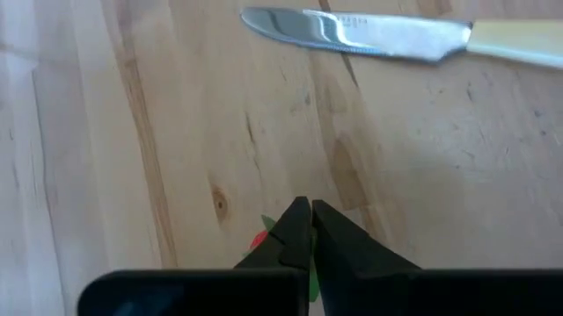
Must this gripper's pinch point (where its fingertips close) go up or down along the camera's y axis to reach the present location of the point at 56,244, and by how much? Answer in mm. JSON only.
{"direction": "down", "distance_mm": 40}

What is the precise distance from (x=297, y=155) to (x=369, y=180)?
3.4 centimetres

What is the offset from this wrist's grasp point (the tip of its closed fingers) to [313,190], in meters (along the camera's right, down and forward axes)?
(0.003, -0.006, 0.018)

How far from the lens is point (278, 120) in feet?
0.451

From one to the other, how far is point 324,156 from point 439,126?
0.047m

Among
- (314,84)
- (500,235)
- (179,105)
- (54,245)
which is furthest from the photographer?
(54,245)

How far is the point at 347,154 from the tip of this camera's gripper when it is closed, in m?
0.031

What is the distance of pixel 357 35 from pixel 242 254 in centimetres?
11.5

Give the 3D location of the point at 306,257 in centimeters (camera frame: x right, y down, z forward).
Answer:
(0.5, 2.2, 6.4)

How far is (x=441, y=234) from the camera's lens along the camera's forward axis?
0.107 meters

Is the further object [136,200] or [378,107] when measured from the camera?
[136,200]

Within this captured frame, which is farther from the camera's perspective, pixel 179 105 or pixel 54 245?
pixel 54 245

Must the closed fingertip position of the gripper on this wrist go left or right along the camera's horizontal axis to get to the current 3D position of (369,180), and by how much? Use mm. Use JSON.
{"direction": "right", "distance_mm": 25}

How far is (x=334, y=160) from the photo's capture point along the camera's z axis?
0.410 feet

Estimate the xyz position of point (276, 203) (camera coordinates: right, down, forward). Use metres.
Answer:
(-0.003, 0.020, 0.134)

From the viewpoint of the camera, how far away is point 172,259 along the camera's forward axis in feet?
0.512

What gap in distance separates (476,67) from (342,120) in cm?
5.3

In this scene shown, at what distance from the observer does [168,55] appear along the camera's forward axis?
6.69 inches

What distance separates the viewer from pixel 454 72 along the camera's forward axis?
0.357ft

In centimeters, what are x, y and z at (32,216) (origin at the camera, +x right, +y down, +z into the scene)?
(-18.9, 4.2, 21.1)

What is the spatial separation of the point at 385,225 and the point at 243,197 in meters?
0.067

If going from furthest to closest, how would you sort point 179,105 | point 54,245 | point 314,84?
point 54,245 > point 179,105 > point 314,84

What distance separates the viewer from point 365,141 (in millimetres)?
120

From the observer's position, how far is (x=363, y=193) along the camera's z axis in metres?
0.119

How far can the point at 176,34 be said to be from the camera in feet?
0.554

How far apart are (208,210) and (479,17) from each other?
14.6 cm
